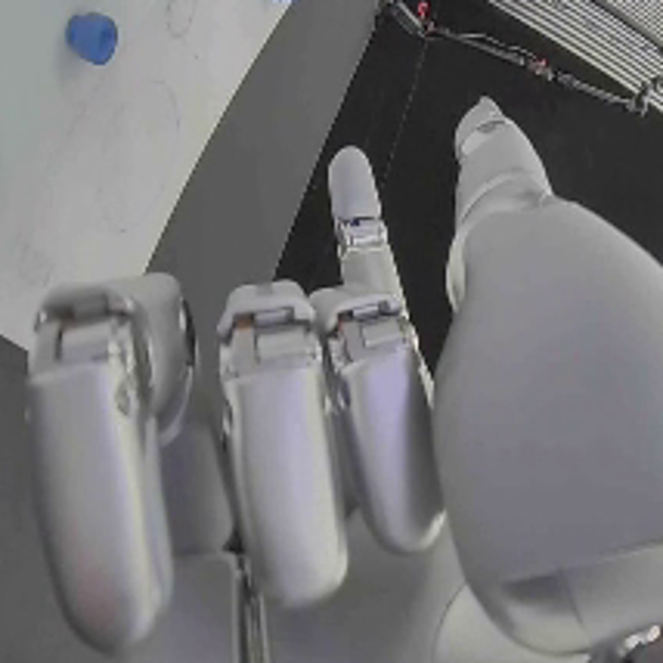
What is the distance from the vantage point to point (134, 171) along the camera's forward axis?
0.215 meters

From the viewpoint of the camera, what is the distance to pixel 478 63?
866 mm

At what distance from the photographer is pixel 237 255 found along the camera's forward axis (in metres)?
0.445

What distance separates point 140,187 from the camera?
22.6 cm

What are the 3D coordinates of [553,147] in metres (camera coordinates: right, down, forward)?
(0.517, -0.349, 0.845)

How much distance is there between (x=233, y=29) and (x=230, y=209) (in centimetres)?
15.5

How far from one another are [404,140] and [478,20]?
300 millimetres

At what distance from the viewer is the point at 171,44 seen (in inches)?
7.76

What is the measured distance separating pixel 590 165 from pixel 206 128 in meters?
0.931

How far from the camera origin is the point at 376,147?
868 mm

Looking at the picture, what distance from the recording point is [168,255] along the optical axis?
0.959 feet

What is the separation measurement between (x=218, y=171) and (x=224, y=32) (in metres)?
0.105

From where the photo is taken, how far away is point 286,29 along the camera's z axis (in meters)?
0.346

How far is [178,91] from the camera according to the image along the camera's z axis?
223 millimetres

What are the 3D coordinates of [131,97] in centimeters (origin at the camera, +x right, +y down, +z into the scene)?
(-10.4, -8.5, 18.7)

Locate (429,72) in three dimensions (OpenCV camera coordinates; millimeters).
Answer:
(210, -485, 875)
